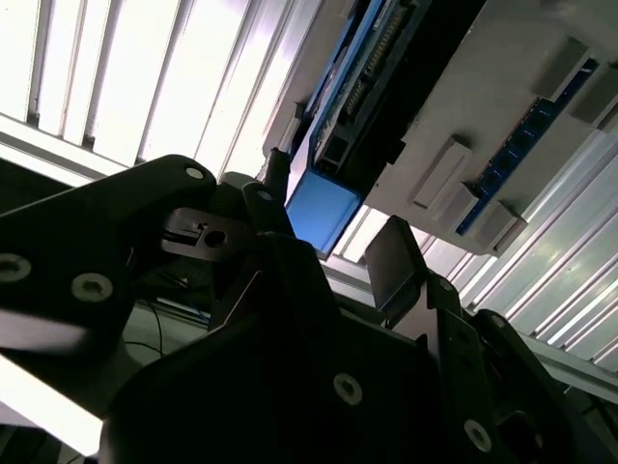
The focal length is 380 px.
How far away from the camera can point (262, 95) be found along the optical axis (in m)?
0.265

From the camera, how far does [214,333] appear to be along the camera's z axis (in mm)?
71

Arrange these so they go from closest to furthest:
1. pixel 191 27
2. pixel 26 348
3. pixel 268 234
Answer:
pixel 26 348 < pixel 268 234 < pixel 191 27

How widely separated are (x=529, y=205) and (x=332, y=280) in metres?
0.171

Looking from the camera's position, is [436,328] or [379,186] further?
[379,186]

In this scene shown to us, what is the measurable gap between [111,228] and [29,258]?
0.016 m

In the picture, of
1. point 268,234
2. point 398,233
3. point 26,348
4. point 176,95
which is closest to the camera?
point 26,348

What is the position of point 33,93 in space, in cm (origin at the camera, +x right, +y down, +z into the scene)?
(-19.4, -9.6, 26.6)

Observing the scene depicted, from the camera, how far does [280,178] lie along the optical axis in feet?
0.419

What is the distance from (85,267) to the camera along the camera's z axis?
2.57 inches

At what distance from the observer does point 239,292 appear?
9.6 cm

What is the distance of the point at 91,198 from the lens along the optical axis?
0.080m

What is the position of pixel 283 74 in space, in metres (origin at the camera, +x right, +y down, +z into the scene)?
(-0.017, -0.105, 0.258)

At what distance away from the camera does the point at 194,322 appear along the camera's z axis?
1.262 meters

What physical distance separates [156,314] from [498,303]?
1.143 metres

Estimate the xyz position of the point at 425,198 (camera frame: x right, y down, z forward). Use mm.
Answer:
(88, -24, 288)

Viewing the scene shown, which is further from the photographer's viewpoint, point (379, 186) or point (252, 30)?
point (379, 186)

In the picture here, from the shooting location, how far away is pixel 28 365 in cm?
5.9

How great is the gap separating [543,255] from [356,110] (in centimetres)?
28.8

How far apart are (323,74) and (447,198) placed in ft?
0.425

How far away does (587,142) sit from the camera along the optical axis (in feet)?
0.915

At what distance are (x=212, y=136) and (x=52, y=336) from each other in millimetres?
240

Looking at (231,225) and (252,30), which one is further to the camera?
(252,30)
